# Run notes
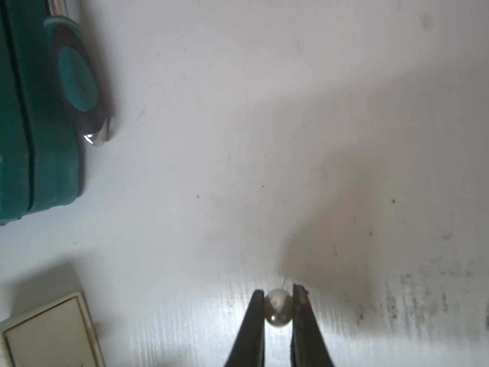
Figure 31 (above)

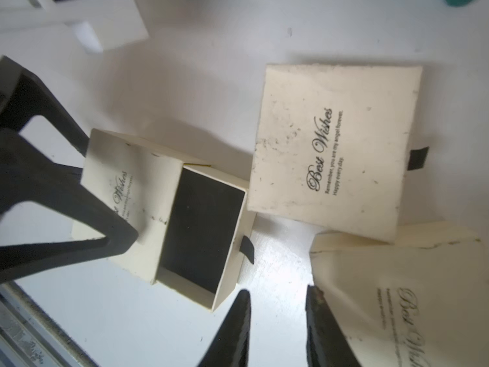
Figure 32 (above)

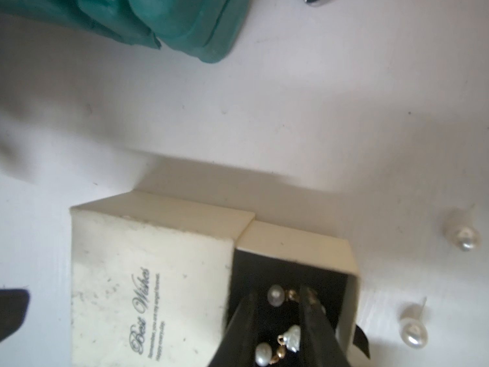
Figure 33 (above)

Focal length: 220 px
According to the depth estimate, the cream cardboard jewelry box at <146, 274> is 10.1 centimeters from the camera.
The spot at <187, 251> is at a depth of 9.6 centimeters.
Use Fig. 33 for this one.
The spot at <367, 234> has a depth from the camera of 10.9 centimeters.
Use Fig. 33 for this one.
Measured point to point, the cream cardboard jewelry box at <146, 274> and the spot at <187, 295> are 2.0 centimeters apart.
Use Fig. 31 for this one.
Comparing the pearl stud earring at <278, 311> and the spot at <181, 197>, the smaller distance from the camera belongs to the pearl stud earring at <278, 311>.
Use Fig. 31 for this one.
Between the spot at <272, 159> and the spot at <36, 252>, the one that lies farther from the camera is the spot at <36, 252>.
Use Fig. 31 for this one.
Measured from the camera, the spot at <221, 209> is 11.5 centimeters away.
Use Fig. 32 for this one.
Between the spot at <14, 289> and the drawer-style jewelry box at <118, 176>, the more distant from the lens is the spot at <14, 289>.
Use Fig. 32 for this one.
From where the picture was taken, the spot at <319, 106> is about 10.9 centimeters away.
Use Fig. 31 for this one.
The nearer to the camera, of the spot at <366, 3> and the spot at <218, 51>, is the spot at <366, 3>.
